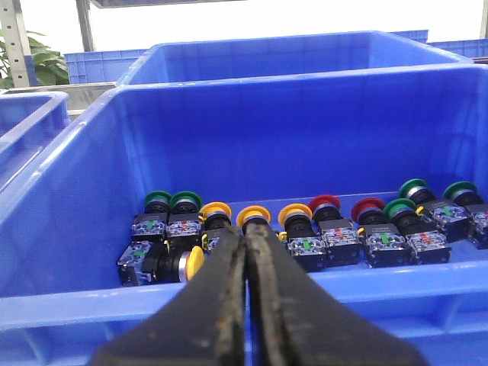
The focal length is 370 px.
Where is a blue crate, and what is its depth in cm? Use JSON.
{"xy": [173, 62], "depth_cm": 68.3}
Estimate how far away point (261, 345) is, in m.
0.079
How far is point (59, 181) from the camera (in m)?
0.258
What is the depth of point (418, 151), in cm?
46.3
